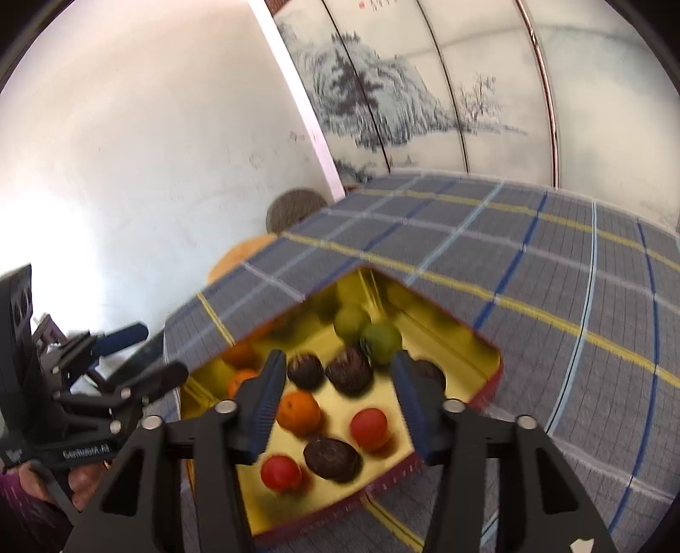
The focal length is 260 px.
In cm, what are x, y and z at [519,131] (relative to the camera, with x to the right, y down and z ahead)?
(59.8, -52.6, 59.8)

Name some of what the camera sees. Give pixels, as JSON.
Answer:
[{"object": "tray", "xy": [485, 374]}]

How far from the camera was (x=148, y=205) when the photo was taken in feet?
3.913

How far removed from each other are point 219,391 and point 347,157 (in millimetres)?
1646

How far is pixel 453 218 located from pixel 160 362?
1968 mm

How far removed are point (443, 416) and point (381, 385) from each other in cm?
14.7

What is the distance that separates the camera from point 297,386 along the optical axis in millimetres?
234

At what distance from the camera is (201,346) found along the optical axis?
1.113 feet

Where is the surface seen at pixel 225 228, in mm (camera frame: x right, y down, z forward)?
(-737, -392, 1539)

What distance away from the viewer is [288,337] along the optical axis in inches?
10.48

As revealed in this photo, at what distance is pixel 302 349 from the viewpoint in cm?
27.4

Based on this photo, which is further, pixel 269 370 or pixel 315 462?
pixel 315 462

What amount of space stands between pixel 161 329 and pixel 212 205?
0.910m

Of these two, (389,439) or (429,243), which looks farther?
(429,243)

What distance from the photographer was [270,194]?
1.628 meters

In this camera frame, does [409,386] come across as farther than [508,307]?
No

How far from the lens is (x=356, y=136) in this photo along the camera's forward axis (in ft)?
4.513

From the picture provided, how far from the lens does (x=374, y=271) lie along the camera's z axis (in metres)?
0.258
